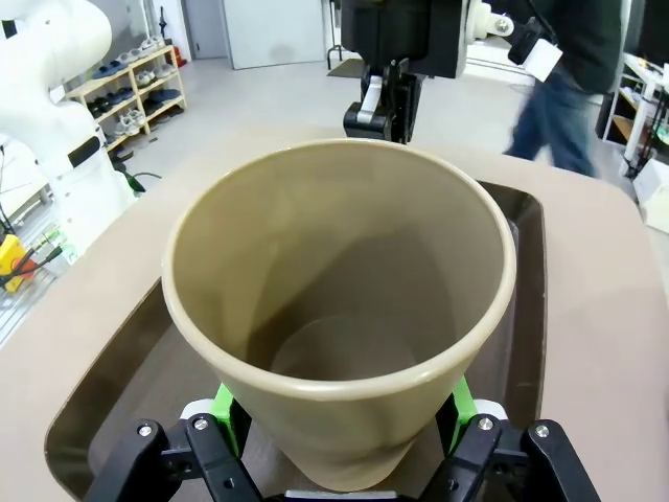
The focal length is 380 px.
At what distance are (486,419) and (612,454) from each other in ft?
0.613

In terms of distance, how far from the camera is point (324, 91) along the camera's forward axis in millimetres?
2981

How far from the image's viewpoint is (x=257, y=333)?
138 millimetres

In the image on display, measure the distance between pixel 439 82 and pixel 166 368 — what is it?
3.471m

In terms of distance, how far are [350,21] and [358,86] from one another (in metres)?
3.143

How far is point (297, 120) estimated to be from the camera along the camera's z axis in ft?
8.434

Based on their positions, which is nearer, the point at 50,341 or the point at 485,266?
the point at 485,266

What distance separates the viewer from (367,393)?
6.0cm

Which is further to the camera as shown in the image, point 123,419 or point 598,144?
point 598,144

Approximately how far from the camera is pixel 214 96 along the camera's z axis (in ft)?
10.166

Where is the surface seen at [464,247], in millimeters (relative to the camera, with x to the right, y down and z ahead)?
(36, -4, 106)

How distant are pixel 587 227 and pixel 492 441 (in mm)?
355

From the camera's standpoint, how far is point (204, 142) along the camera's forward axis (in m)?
2.434

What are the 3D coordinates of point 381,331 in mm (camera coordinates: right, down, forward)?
(18, 30, 159)

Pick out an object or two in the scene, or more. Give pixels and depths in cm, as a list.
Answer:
- tall tan-brown cup [335,303]: 15.8 cm

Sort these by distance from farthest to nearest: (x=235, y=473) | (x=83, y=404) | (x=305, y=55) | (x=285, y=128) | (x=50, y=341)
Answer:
(x=305, y=55)
(x=285, y=128)
(x=50, y=341)
(x=83, y=404)
(x=235, y=473)

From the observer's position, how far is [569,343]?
0.824 feet

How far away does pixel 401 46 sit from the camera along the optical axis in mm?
210
